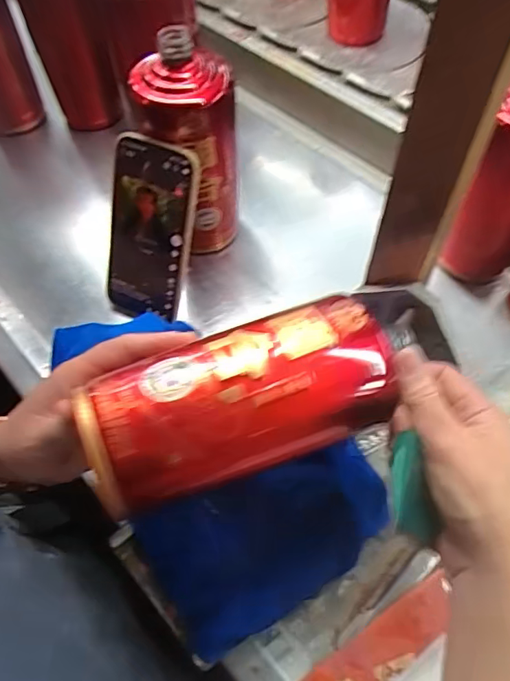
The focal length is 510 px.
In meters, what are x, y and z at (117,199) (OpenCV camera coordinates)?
(-0.115, -0.118, 0.424)

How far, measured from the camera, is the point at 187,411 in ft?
0.813

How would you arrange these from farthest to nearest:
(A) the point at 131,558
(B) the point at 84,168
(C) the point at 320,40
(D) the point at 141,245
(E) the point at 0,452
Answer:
(C) the point at 320,40, (B) the point at 84,168, (D) the point at 141,245, (A) the point at 131,558, (E) the point at 0,452

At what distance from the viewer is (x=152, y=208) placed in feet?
1.344

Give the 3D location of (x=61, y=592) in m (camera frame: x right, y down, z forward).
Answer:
(-0.110, 0.144, 0.289)

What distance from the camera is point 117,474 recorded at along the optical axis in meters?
0.246

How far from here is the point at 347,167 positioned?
1.968ft

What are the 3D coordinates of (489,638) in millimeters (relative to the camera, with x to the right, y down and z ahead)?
(109, 138, 235)

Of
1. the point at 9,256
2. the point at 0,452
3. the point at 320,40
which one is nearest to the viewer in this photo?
the point at 0,452

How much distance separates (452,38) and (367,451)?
0.917 ft

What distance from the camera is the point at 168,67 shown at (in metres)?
0.370

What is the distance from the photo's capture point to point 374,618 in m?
0.340

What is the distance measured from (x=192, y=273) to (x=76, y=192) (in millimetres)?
182

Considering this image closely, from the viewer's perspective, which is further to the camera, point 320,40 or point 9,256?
point 320,40

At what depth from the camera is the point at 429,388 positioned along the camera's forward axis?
0.279 metres

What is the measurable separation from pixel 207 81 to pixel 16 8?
0.944ft

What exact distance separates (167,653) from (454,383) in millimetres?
251

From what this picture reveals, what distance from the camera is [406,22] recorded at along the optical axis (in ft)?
2.011

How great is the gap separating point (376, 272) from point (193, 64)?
200 mm

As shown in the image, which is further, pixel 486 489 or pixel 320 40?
pixel 320 40

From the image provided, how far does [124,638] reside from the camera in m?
0.305

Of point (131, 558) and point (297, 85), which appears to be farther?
point (297, 85)

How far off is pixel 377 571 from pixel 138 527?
0.173 metres
